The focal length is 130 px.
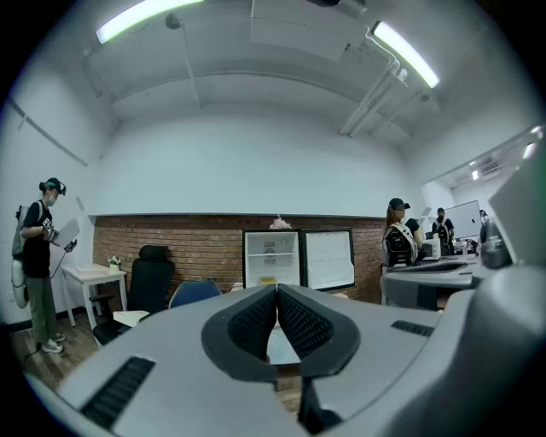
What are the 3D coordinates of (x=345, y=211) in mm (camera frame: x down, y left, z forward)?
(-103, -856, 1444)

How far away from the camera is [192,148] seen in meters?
1.219

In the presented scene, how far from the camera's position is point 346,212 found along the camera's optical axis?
4.746ft

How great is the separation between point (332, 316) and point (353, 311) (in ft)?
0.043

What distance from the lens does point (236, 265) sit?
1282mm

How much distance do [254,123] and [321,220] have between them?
149.2 cm

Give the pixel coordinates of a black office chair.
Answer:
(151,281)

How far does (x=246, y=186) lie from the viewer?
1273 millimetres

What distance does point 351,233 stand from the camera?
94.6cm

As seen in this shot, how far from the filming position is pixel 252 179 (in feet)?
4.241

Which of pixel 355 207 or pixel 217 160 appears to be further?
pixel 355 207

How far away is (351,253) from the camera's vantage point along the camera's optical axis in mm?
916

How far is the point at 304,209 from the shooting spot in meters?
1.348

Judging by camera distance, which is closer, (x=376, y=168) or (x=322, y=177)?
(x=322, y=177)

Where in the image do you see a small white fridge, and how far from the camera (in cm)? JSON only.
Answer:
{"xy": [270, 254], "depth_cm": 106.7}

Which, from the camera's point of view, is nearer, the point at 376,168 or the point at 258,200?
the point at 258,200

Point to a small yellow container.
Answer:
(267,281)

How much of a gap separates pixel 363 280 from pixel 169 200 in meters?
2.579

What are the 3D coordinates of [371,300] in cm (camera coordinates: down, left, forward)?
(119.9, -144.7, 146.4)

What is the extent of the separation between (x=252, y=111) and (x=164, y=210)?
5.423 ft
